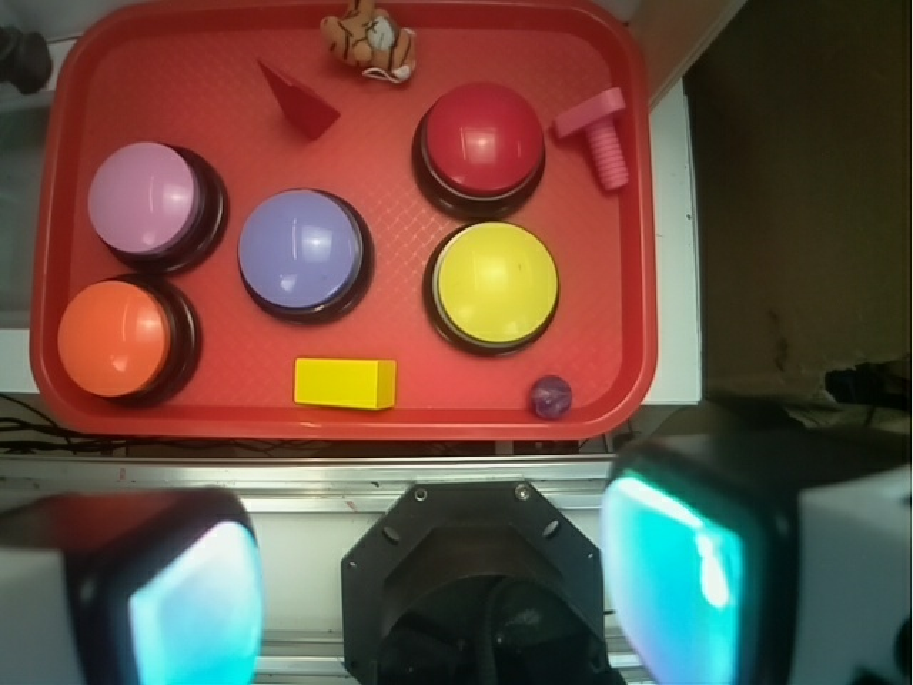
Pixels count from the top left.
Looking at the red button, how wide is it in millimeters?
Probably around 72 millimeters.
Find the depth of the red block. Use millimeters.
The camera is 280 millimeters from the red block.
